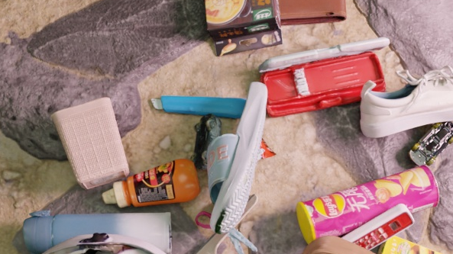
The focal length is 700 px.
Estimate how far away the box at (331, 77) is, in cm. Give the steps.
Opposite edges: (259, 67), (389, 44)
Actual size parallel to the image plane ≈ 20.6 cm
Size in the image = √((389 − 259)² + (67 − 44)²) = 132 px
Distance = focal length × actual size ÷ size in the image = 700 × 20.6 ÷ 132 = 109.2 cm
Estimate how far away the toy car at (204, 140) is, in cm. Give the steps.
Opposite edges: (217, 117), (194, 165)
Actual size parallel to the image plane ≈ 8.4 cm
Size in the image = √((217 − 194)² + (165 − 117)²) = 53 px
Distance = focal length × actual size ÷ size in the image = 700 × 8.4 ÷ 53 = 110.9 cm
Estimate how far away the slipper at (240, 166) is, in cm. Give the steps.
Opposite edges: (265, 86), (222, 233)
Actual size parallel to the image plane ≈ 22.8 cm
Size in the image = √((265 − 222)² + (233 − 86)²) = 153 px
Distance = focal length × actual size ÷ size in the image = 700 × 22.8 ÷ 153 = 104.3 cm
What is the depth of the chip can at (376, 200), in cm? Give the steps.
Opposite edges: (299, 225), (437, 183)
Actual size parallel to the image plane ≈ 22.3 cm
Size in the image = √((437 − 299)² + (225 − 183)²) = 144 px
Distance = focal length × actual size ÷ size in the image = 700 × 22.3 ÷ 144 = 108.4 cm
